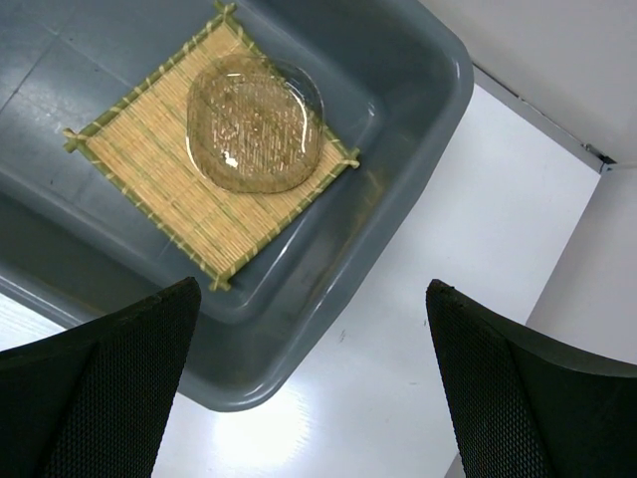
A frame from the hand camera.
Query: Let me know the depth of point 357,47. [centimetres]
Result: 39.9cm.
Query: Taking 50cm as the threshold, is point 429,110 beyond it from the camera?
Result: No.
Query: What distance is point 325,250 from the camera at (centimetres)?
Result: 36.5cm.
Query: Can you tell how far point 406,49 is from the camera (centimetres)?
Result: 35.5cm.
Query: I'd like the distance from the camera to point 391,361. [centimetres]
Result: 50.4cm.
